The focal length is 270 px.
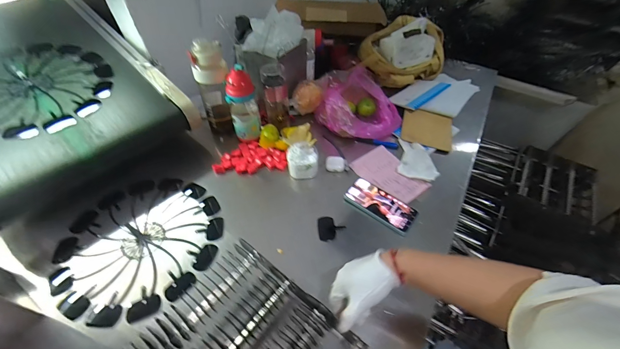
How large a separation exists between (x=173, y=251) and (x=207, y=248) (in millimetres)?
68

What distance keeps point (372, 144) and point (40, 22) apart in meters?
0.99

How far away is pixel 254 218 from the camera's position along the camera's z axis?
0.87 meters

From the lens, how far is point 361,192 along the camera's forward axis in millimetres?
646

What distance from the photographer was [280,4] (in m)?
0.92

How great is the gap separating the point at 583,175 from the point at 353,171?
101.3 centimetres

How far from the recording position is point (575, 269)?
116.9 cm

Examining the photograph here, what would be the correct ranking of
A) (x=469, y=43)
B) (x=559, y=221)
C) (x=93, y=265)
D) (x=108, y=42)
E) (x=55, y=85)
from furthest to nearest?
(x=469, y=43) → (x=559, y=221) → (x=108, y=42) → (x=55, y=85) → (x=93, y=265)

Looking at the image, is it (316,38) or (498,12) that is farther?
(498,12)

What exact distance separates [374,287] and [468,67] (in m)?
1.00

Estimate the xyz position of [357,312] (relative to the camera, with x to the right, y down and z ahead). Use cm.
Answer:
(6.9, 20.0, 39.7)

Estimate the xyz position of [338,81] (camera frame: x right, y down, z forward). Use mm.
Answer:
(98, -314, 925)

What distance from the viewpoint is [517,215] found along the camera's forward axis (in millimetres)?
1156

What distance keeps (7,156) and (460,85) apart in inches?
45.68

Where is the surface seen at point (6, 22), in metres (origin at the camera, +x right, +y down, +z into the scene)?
(-0.822, -0.413, 0.740)

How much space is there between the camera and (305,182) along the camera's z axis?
0.71 m

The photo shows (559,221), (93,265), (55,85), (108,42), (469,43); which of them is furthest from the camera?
(469,43)

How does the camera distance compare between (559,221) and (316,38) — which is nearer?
(316,38)

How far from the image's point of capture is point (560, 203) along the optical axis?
1.01 m

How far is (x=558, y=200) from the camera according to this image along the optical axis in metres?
1.02

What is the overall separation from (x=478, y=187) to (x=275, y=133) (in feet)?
3.29

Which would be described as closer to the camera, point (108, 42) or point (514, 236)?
point (108, 42)

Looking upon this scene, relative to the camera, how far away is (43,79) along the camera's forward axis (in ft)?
2.15
